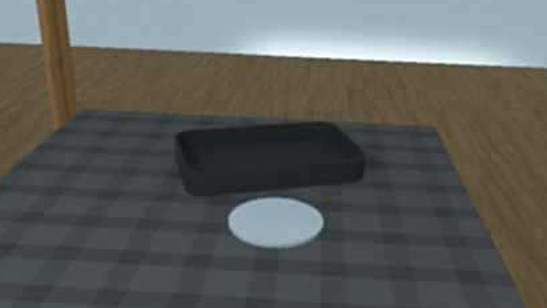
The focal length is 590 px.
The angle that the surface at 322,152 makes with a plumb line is 90°.
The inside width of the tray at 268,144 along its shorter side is 12.7 cm.
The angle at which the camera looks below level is 22°.
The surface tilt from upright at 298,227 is 90°.
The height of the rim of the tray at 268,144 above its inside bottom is 2.4 cm.
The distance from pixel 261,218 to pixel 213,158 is 16.3 cm.
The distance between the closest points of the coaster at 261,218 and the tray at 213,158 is 2.5 cm.
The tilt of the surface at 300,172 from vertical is 1°.
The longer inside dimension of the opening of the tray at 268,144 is 20.3 cm.
